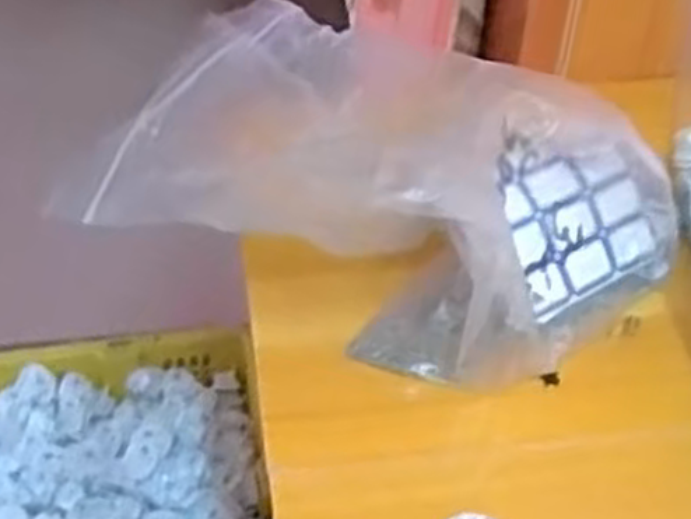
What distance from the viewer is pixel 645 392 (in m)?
0.568

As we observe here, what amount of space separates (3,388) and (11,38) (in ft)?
3.939

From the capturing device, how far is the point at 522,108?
582 mm

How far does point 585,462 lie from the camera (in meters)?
0.546

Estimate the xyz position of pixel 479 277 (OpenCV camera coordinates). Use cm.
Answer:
(6.5, 0.9, 52.7)

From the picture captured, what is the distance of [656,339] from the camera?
0.589 meters

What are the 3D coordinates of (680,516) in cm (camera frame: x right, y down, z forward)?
(16.6, 12.7, 51.9)

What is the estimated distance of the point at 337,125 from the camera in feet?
2.182

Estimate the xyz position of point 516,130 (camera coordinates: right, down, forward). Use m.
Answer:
(0.090, -0.066, 0.578)

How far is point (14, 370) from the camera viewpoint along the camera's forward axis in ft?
2.966

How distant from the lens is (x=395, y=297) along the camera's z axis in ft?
1.990

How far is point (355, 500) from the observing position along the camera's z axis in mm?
520

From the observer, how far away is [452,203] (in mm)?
489
